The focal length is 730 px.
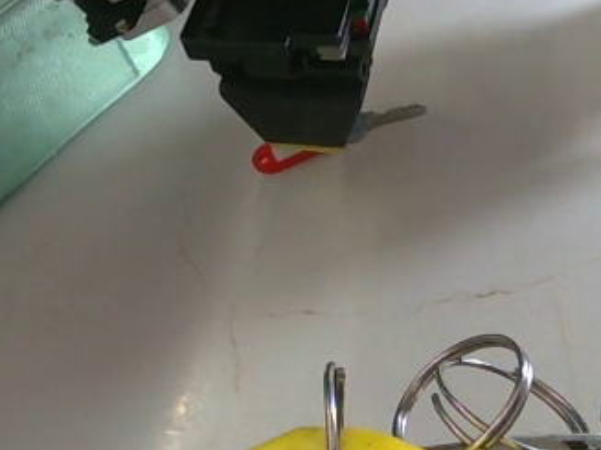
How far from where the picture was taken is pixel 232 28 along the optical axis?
10.17 inches

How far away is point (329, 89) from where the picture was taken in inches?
11.05

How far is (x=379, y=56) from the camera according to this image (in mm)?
406

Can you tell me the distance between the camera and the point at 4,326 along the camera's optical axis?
34.8 cm

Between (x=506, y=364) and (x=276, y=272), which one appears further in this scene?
(x=276, y=272)

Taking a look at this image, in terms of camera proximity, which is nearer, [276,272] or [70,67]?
[276,272]

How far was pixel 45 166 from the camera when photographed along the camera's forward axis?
0.42m

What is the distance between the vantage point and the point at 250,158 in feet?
1.24

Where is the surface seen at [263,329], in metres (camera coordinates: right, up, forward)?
(-0.015, -0.044, 0.310)

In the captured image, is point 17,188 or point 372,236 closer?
point 372,236

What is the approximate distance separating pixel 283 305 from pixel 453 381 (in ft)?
0.26

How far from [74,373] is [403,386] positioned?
14.4 cm

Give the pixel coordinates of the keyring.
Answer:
(333, 401)

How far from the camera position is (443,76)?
38.2 centimetres

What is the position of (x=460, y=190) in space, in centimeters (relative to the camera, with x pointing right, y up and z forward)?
(7.4, 1.6, 33.1)

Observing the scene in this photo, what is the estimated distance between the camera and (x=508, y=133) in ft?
1.13

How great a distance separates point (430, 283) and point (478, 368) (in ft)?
0.18

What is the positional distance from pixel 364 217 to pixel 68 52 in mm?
193
